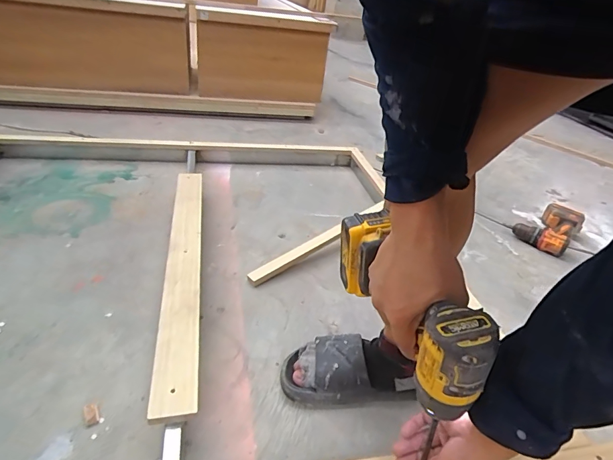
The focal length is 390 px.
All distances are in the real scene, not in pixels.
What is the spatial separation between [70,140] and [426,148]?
48.88 inches

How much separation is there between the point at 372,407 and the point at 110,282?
589mm

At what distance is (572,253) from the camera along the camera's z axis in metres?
1.117

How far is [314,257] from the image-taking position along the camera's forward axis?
3.166 feet

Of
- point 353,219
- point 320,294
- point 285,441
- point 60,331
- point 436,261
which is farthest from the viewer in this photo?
point 320,294

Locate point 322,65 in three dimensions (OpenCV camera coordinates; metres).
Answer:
(0.071, -0.708, 1.681)

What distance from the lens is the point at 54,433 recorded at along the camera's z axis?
58.0cm

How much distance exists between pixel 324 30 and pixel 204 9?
0.483 meters

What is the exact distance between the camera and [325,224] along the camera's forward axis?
112.4 cm

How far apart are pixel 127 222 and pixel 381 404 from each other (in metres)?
0.751

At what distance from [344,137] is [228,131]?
1.667 ft

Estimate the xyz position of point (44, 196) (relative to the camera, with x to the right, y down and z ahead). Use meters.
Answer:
(-0.708, -0.090, 1.058)

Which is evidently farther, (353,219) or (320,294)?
(320,294)

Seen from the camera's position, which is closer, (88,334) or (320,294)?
(88,334)

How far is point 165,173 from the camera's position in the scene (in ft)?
3.982

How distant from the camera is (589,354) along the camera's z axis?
26.4cm

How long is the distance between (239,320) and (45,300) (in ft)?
1.256

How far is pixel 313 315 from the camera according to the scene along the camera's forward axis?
2.768 feet

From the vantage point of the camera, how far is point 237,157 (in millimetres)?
1412

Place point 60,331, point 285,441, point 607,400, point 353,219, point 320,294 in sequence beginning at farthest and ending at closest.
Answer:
1. point 320,294
2. point 60,331
3. point 285,441
4. point 353,219
5. point 607,400

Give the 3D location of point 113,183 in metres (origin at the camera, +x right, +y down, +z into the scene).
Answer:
(-0.570, -0.137, 1.153)

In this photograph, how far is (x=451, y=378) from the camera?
33.8 centimetres
